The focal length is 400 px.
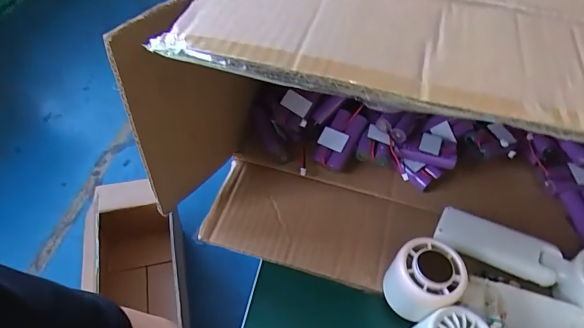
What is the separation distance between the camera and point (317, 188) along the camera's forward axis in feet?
1.413

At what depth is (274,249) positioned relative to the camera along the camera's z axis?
1.241ft

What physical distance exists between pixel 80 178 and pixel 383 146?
1.137 metres

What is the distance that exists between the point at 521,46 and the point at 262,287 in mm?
289

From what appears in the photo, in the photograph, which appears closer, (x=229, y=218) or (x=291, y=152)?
(x=229, y=218)

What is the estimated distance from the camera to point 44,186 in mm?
1244

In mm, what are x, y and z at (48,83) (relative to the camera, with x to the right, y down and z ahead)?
(-933, -310, 1520)

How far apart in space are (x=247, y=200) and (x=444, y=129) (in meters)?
0.233

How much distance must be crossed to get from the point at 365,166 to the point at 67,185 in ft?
3.640

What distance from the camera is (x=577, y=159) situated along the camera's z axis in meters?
0.436

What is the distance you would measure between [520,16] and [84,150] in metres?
1.400

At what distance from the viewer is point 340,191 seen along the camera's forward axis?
42.7 cm

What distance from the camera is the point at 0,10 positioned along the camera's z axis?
1625 millimetres

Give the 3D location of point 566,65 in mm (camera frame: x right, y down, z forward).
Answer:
(149, -54, 215)

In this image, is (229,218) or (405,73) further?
(229,218)

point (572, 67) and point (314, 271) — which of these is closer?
point (572, 67)

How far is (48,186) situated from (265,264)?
1.133 m

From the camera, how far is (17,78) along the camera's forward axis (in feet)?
4.881

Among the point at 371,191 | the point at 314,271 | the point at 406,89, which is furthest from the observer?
the point at 371,191

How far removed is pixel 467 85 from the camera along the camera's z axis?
0.201 metres

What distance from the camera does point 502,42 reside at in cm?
22.7

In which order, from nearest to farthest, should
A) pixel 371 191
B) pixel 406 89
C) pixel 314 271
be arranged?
1. pixel 406 89
2. pixel 314 271
3. pixel 371 191

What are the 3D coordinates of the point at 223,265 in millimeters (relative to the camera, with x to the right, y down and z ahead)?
(-165, 245, 957)
